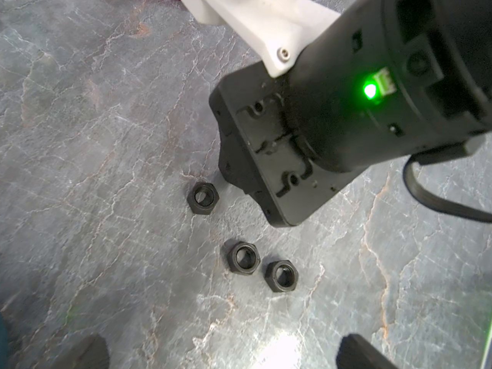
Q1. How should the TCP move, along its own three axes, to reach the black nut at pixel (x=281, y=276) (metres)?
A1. Right 0.047 metres / down 0.047 metres / forward 0.088 metres.

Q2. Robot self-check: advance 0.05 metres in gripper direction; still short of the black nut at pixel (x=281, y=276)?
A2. Yes.

